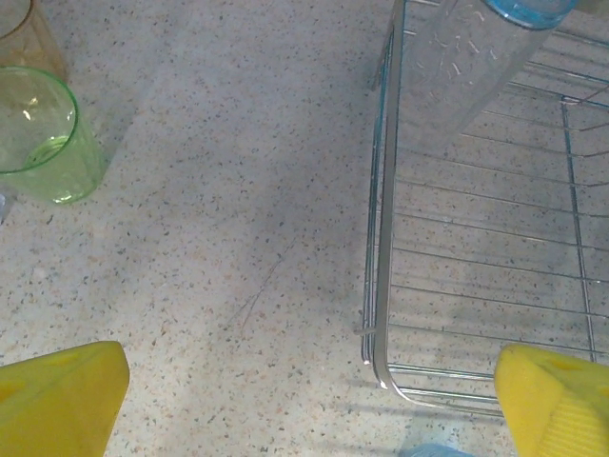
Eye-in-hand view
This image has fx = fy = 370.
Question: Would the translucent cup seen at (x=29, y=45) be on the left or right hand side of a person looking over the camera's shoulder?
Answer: left

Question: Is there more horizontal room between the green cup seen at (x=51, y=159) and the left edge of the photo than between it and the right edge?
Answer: no

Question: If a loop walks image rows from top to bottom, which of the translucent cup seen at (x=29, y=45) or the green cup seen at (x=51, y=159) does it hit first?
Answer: the translucent cup

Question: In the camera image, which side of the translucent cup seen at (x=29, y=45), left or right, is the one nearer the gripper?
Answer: right

